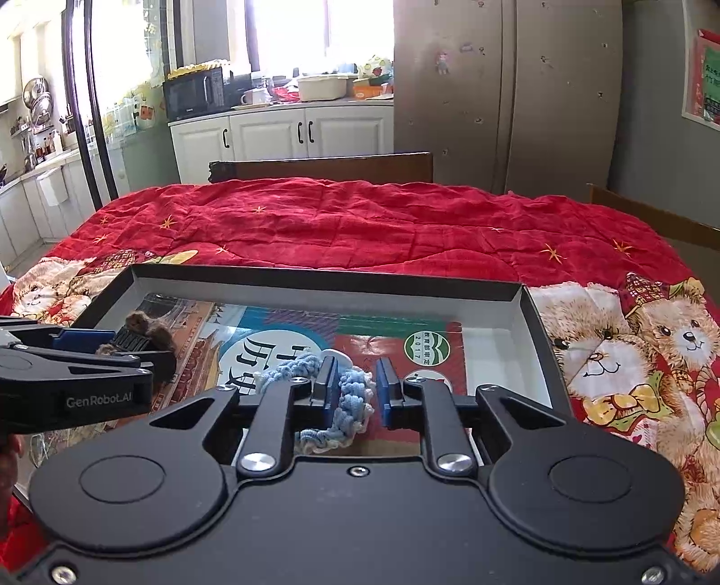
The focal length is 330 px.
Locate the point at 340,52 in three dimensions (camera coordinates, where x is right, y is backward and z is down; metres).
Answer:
(-0.106, -1.673, -1.394)

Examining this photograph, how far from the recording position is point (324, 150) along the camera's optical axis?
1.595m

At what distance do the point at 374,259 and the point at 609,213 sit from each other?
0.375 metres

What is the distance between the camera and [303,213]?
14.88 inches

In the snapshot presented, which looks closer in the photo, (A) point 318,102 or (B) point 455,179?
(B) point 455,179

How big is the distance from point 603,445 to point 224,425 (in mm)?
87

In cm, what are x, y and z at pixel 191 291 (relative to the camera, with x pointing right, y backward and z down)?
(-13.6, -25.0, 0.7)

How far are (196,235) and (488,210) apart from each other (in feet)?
1.180

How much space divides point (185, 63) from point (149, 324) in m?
2.350

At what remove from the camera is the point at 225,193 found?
1.523 feet

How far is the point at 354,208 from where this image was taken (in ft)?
1.321

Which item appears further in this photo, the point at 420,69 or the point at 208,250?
the point at 420,69

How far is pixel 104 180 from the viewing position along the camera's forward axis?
1.371 meters

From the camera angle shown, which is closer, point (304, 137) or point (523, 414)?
point (523, 414)

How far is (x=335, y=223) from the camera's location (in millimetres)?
359

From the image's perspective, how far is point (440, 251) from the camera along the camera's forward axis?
0.319m

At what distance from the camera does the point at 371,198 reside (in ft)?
1.396

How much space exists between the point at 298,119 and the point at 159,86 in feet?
3.467

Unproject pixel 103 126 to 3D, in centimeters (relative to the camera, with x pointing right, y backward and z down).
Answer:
(-137.2, -125.7, -84.6)

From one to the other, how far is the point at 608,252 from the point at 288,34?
217.8 centimetres

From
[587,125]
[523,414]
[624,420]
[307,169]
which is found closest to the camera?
[523,414]

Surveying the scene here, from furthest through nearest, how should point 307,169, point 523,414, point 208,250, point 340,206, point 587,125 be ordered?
point 587,125
point 307,169
point 340,206
point 208,250
point 523,414

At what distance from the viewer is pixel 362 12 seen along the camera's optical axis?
4.921ft
